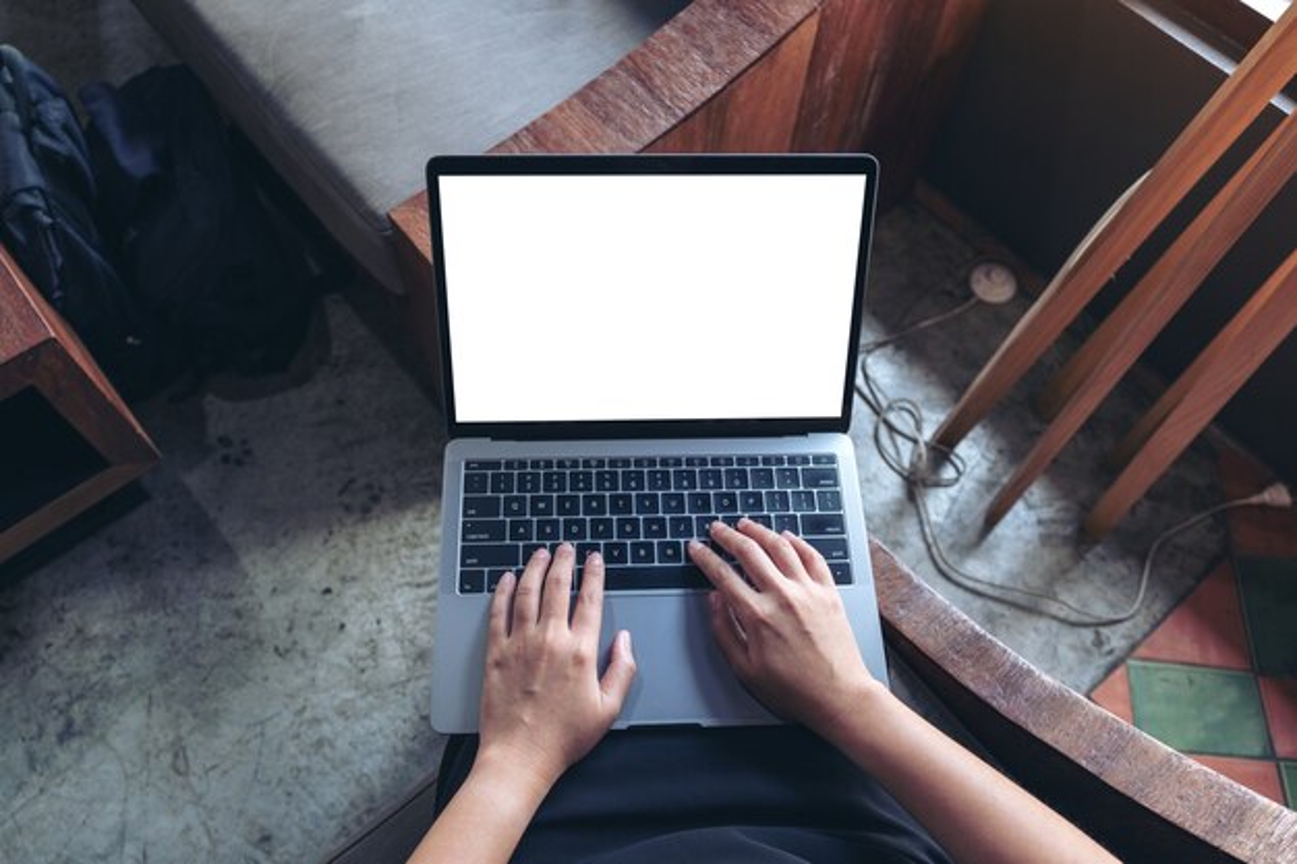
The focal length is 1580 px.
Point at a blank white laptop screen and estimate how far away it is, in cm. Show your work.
Pixel: (649, 295)
Endpoints: (446, 303), (852, 291)
Span in pixels = √((852 - 446)² + (303 - 291)²) = 406 px
Real span ≈ 29.1 cm
Distance from the camera = focal length × real span / span in pixels = 1580 × 29.1 / 406 = 113.2 cm
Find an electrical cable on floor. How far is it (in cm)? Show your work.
Pixel: (952, 469)
Endpoints: (860, 353), (1138, 610)
Span in pixels = √((1138 - 860)² + (610 - 353)²) = 379 px
Real span ≈ 39.3 cm
Distance from the camera = focal length × real span / span in pixels = 1580 × 39.3 / 379 = 163.8 cm
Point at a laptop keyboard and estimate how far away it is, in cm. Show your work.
Pixel: (643, 512)
Endpoints: (460, 521), (838, 504)
Span in pixels = √((838 - 460)² + (521 - 504)²) = 378 px
Real span ≈ 27.3 cm
Distance from the camera = focal length × real span / span in pixels = 1580 × 27.3 / 378 = 114.1 cm
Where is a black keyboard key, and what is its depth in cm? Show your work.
Pixel: (655, 579)
Endpoints: (606, 579), (705, 577)
Span in pixels = √((705 - 606)² + (579 - 577)²) = 99 px
Real span ≈ 7.0 cm
Distance from the camera = focal length × real span / span in pixels = 1580 × 7.0 / 99 = 111.7 cm
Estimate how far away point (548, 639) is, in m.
1.049
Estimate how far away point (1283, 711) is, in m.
1.504
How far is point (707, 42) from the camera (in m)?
1.250
